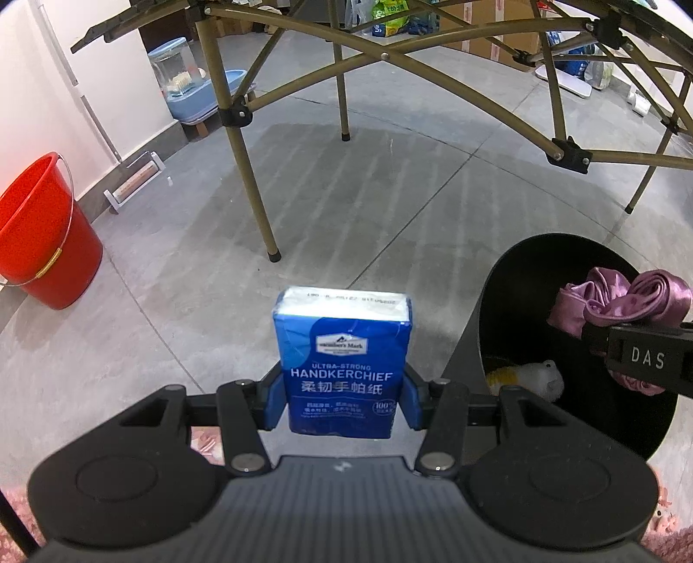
Does the upright blue tissue pack surpass 3 cm in width? yes
